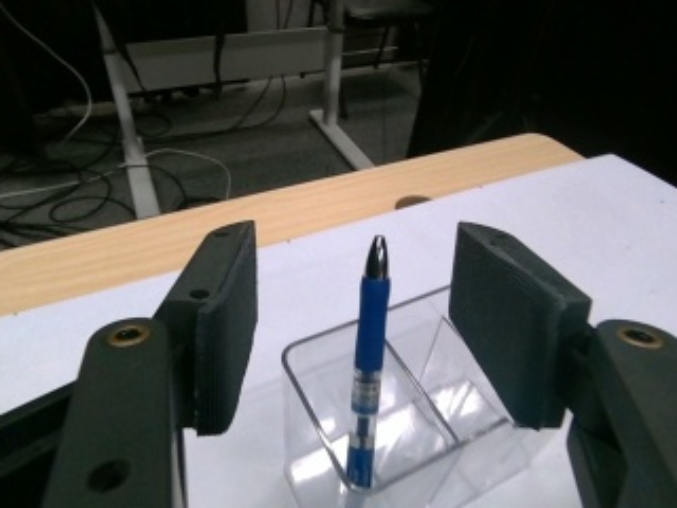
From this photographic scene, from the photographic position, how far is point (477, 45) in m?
1.205

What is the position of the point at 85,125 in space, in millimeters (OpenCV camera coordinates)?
(-964, -488, 1710)

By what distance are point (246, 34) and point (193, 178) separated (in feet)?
1.607

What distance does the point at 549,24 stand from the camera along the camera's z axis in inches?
43.40

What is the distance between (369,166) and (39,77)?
125.4 centimetres

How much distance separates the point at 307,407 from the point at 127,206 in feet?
4.561

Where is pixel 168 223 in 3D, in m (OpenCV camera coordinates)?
(-0.154, -0.028, 0.411)

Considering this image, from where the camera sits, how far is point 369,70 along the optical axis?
2280mm

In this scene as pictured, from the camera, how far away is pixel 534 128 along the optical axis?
1285 millimetres

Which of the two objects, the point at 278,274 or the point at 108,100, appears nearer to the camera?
the point at 278,274

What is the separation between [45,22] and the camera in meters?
1.546

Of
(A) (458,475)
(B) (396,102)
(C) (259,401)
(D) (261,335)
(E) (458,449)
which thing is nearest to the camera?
(E) (458,449)

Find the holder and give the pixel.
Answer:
(426, 424)

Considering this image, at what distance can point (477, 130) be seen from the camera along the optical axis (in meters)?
1.363

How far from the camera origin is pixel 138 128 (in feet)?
5.610

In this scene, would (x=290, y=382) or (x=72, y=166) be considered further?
(x=72, y=166)

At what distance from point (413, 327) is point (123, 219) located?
132.0 cm

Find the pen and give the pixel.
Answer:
[373, 360]

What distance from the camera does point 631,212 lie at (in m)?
0.438
